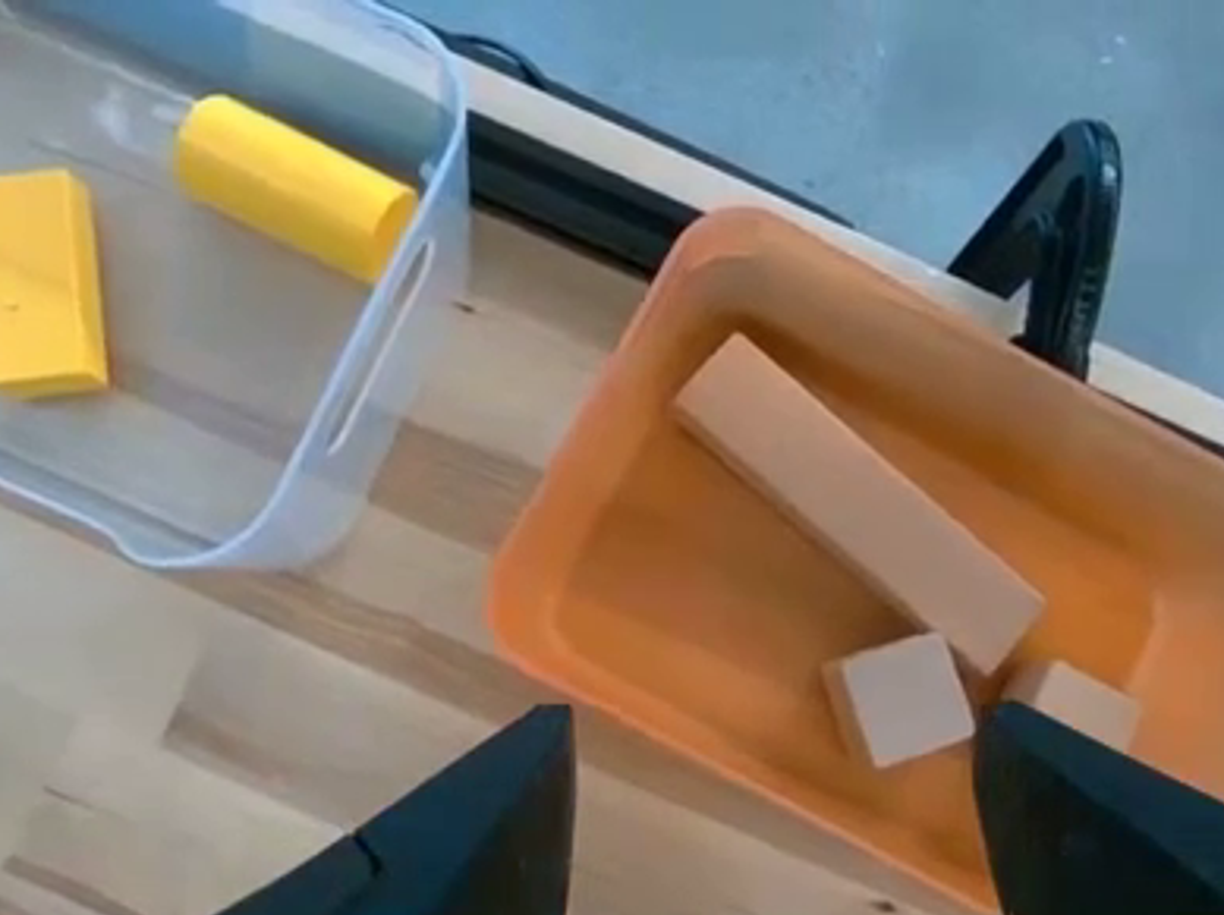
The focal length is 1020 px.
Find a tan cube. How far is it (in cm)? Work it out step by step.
Pixel: (901, 699)
Opposite edges: (844, 721), (956, 681)
Apparent size = sqrt((956 - 844)^2 + (721 - 681)^2) = 119 px
Real size: about 3.2 cm
Depth = focal length * real size / apparent size = 1020 * 3.2 / 119 = 27.4 cm
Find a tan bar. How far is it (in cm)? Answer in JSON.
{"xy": [854, 542], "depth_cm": 29.8}
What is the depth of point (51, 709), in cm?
28.8
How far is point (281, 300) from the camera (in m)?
0.309
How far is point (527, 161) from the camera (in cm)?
30.3
